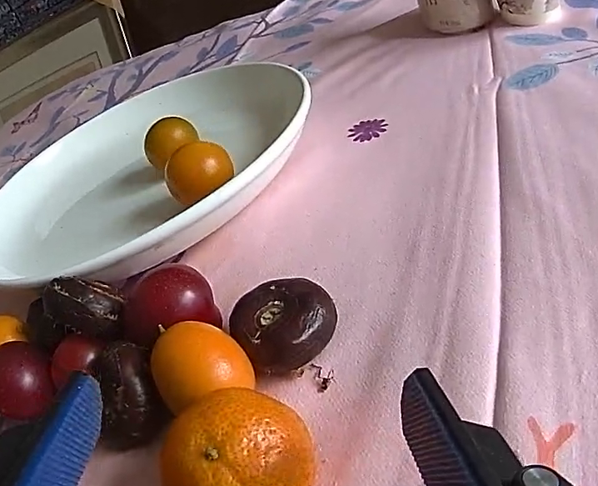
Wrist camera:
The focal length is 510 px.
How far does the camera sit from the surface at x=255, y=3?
113.8 cm
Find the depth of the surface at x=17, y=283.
22.8 cm
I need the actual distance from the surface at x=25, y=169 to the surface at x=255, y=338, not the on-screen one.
29.8 cm
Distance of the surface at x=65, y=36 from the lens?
118.9 cm
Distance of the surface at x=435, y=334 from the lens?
18.1 cm
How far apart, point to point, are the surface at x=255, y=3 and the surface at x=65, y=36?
51.9 cm
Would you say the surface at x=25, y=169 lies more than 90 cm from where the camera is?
No
